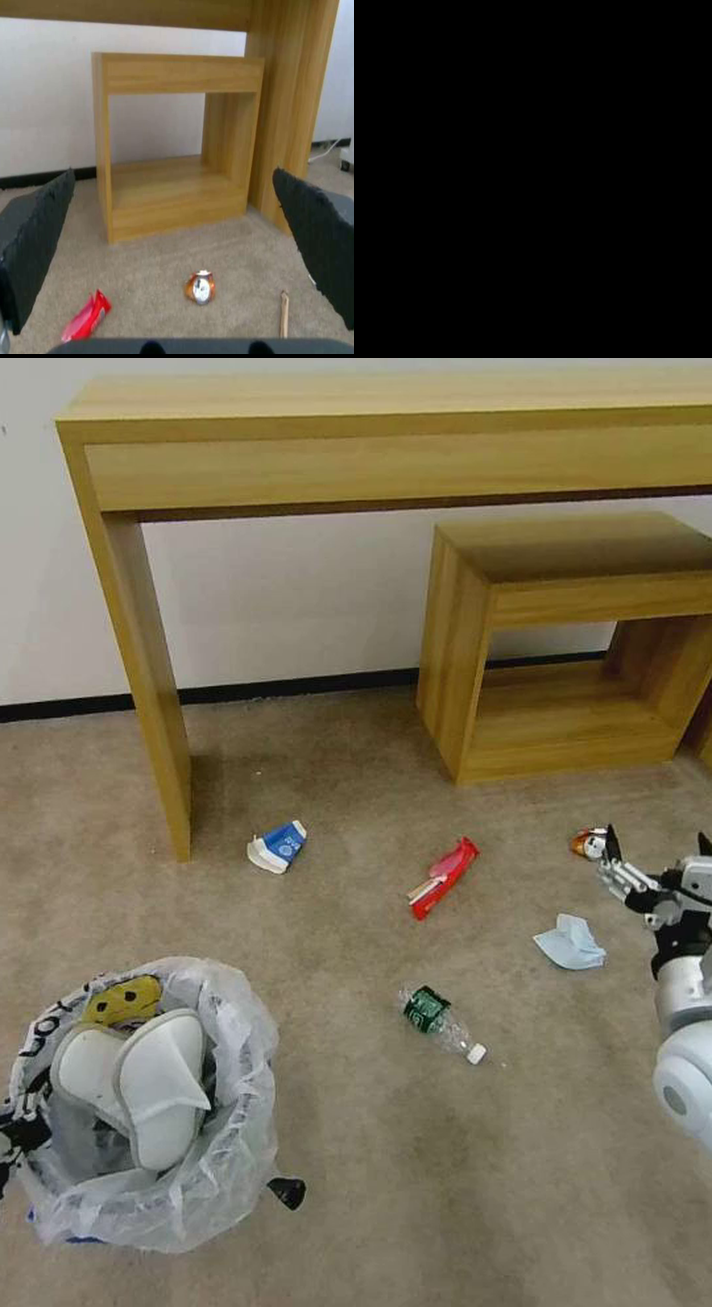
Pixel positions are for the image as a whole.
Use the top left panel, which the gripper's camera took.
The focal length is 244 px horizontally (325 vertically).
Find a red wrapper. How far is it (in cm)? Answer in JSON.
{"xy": [87, 314], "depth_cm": 59.3}
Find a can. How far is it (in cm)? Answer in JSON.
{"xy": [200, 287], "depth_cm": 68.3}
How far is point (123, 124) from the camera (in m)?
1.27
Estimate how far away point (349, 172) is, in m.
1.47
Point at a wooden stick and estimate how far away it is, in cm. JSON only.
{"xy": [285, 312], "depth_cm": 65.3}
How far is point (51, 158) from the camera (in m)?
1.20
